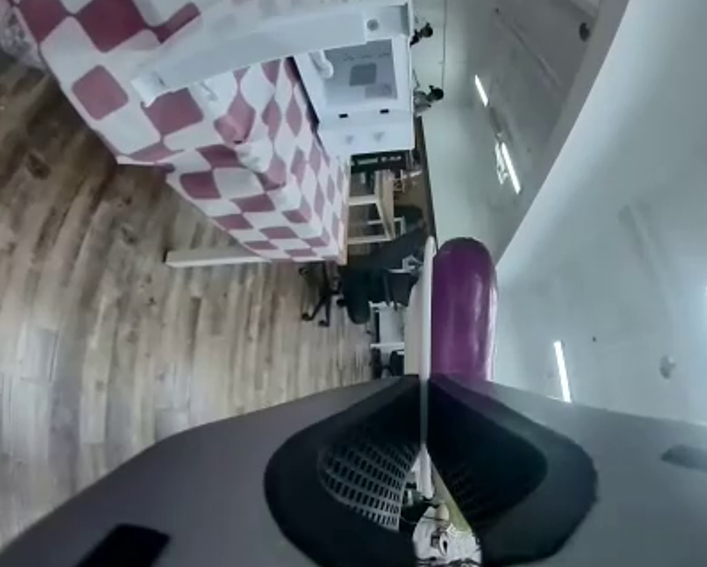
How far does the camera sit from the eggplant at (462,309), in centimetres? 14.0
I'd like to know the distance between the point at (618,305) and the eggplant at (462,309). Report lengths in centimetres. 386.7
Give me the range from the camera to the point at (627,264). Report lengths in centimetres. 211.0
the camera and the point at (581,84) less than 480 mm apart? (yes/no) No.
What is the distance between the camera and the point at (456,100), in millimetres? 4703
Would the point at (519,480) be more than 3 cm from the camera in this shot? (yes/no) Yes.
